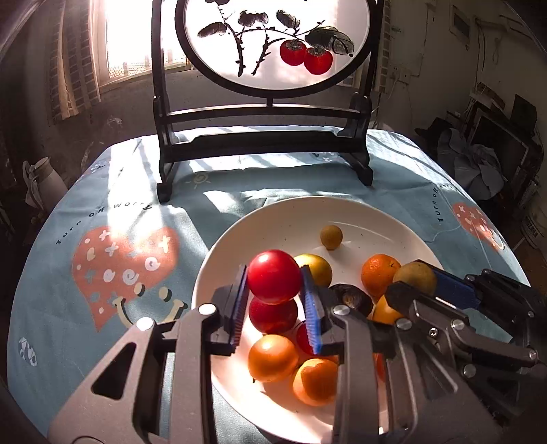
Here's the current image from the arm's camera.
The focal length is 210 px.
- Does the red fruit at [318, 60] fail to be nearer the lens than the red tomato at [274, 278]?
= yes
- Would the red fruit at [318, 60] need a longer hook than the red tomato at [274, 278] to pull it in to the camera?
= yes
